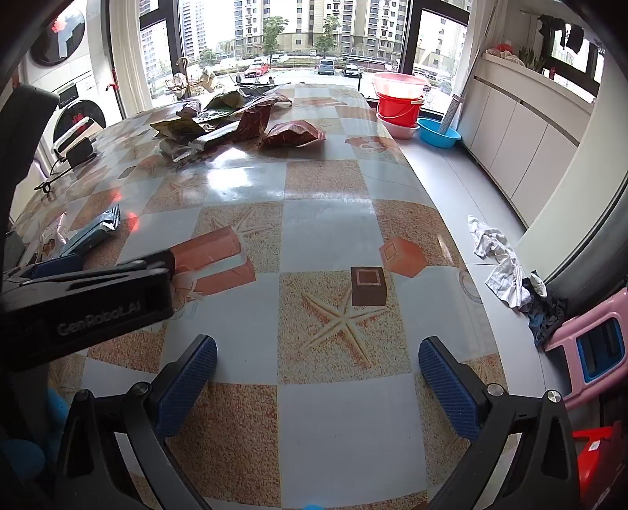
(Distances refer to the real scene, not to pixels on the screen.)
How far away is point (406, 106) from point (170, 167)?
1.535 metres

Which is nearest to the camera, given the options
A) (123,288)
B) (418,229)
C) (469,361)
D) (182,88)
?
(123,288)

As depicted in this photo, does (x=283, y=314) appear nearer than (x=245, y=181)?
Yes

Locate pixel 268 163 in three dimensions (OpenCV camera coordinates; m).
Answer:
(-0.045, -0.098, 0.208)

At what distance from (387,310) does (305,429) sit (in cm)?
7.3

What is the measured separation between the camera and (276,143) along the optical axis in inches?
8.71

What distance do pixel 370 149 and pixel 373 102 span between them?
1.742 metres

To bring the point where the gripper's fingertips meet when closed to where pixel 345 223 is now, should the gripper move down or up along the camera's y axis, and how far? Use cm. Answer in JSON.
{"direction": "up", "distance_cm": 6.7}

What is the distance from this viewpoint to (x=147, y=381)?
0.311ft

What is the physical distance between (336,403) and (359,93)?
50.2cm

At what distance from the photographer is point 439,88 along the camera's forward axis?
1.419 metres

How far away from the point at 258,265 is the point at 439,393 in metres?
0.116

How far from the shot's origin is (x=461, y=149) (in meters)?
1.451

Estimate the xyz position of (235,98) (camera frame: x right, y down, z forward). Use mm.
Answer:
(-130, -273, 304)

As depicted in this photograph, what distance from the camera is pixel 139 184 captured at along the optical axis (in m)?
0.197

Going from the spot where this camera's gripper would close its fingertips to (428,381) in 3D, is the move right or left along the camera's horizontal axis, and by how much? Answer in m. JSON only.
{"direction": "right", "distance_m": 0.050}

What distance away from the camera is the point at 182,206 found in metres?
0.172

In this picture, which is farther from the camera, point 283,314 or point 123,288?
point 283,314

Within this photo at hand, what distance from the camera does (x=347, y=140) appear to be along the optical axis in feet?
0.784

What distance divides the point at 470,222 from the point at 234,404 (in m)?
1.202

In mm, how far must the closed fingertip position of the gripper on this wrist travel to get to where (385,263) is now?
58

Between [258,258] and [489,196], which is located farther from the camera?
[489,196]

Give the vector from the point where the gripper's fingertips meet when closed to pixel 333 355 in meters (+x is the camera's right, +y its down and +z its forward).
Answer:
(0.007, 0.005, -0.019)

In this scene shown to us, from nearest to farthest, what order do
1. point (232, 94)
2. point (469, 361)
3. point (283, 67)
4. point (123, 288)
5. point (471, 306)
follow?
point (123, 288)
point (469, 361)
point (471, 306)
point (232, 94)
point (283, 67)

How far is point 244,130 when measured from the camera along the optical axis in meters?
0.232

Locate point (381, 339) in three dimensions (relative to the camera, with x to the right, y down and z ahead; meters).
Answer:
(0.033, 0.036, 0.115)

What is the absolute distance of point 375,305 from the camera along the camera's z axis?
126 millimetres
